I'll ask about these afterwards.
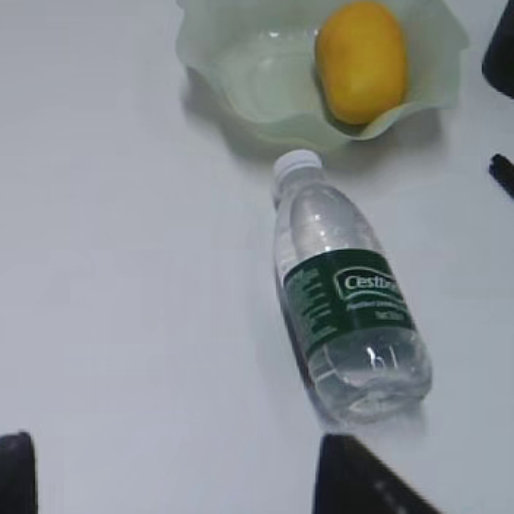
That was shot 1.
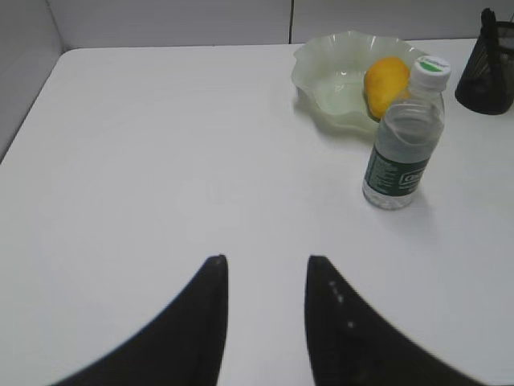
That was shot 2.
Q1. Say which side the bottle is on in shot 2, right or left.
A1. right

